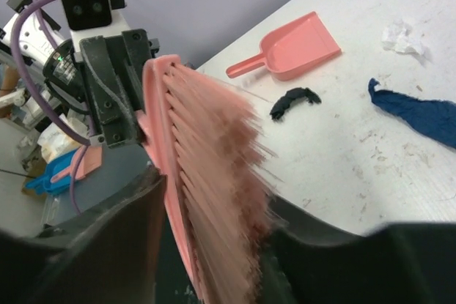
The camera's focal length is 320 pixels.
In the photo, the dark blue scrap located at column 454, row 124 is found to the right of the gripper.
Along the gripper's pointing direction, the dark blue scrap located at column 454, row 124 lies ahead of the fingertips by 0.157 meters.
